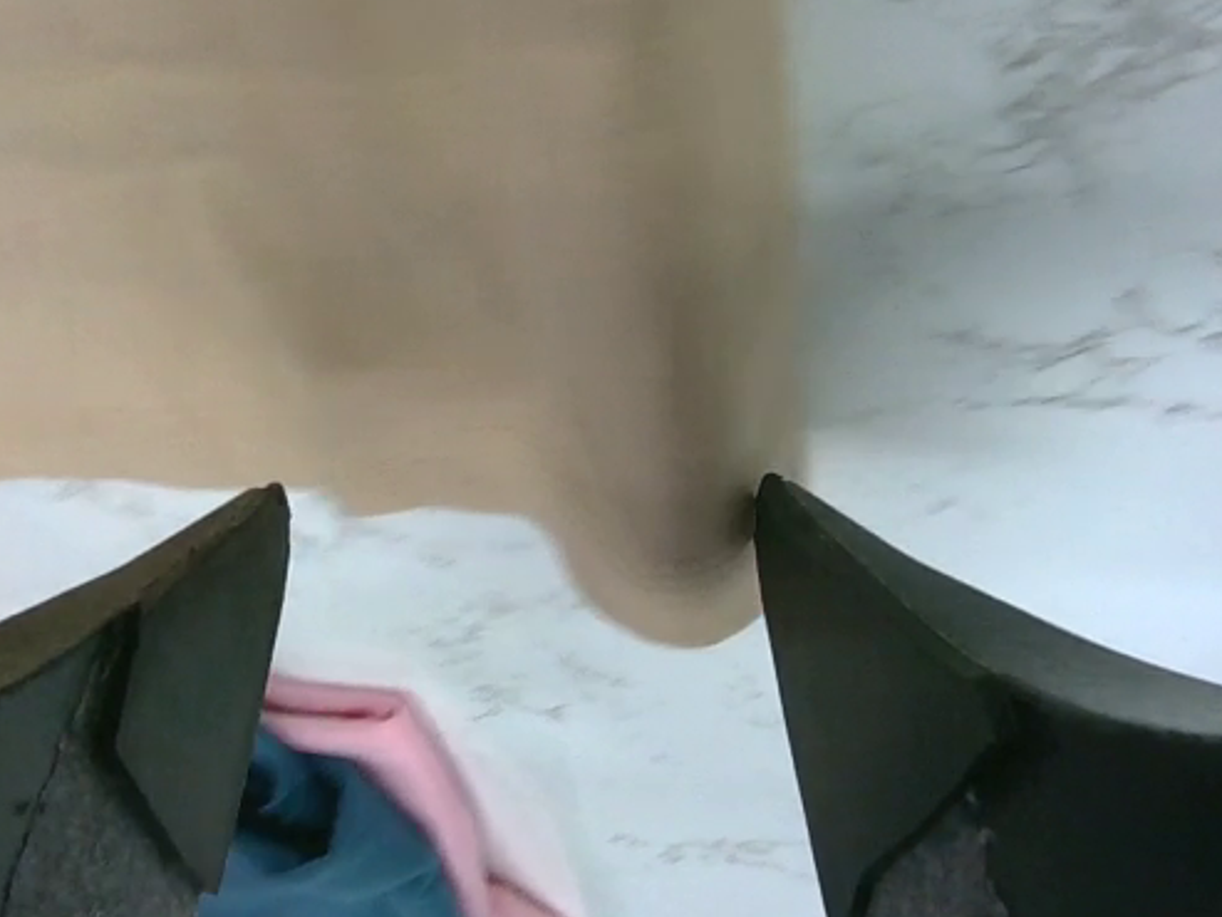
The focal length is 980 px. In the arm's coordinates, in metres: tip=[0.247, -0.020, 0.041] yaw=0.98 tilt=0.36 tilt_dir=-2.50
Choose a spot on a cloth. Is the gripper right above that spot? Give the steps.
Cloth: pixel (335, 883)
Going straight down, the gripper lands at: (577, 372)
Offset right in the image: about -0.050 m
Offset up in the image: about -0.166 m
Image right, in the arm's axes = (cos(yaw), sin(yaw)) = (cos(0.98), sin(0.98)) = (0.557, 0.830)
Image up, in the arm's axes = (-sin(yaw), cos(yaw)) = (-0.830, 0.557)
Move = offset right * image right + offset up * image up = -0.050 * (0.557, 0.830) + (-0.166) * (-0.830, 0.557) = (0.110, -0.134) m
Target = tip + move = (0.247, -0.020) + (0.110, -0.134) = (0.357, -0.154) m
Length of the move = sqrt(0.110^2 + (-0.134)^2) = 0.173 m
Lined up (within 0.02 m)? 0.173 >= 0.02, so no
